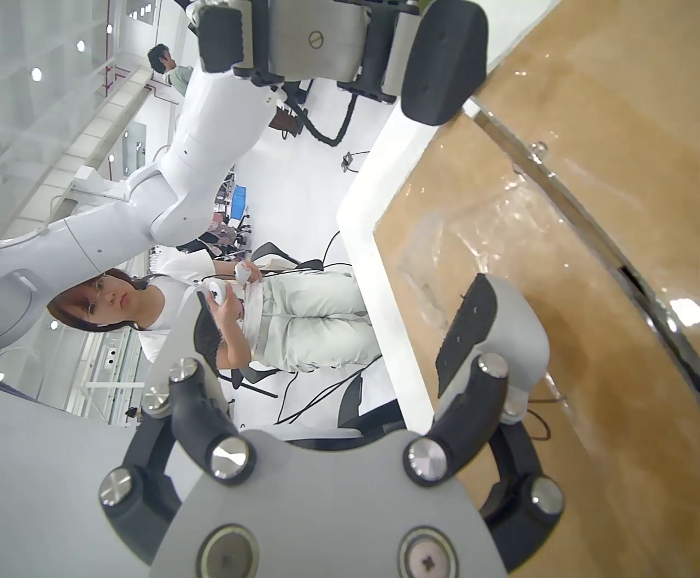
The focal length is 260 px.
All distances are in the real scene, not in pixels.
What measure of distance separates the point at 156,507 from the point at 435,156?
207mm

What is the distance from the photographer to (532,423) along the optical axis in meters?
0.108

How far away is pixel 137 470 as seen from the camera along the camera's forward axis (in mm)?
62

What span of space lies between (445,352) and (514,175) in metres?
0.096

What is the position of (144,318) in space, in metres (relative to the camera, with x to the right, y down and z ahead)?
(-0.658, 0.138, 0.854)

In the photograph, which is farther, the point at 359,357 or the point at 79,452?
the point at 359,357

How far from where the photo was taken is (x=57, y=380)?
3707 mm

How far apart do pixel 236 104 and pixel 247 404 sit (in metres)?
2.923

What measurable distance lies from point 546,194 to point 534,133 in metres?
0.031

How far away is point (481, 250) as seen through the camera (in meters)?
0.138

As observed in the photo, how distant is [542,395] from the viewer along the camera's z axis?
0.347ft

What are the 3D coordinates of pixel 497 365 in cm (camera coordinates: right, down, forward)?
(4.3, 2.4, 6.9)

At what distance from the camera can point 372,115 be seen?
5.681 ft

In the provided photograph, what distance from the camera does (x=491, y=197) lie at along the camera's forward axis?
134mm

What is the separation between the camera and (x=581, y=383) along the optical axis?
0.308 ft

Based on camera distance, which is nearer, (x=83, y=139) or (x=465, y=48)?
(x=465, y=48)

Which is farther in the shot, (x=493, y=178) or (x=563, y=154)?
(x=493, y=178)

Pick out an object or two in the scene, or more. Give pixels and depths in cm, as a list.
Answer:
- box (574, 383): 9.6 cm
- wrinkled tape (465, 247): 14.8 cm
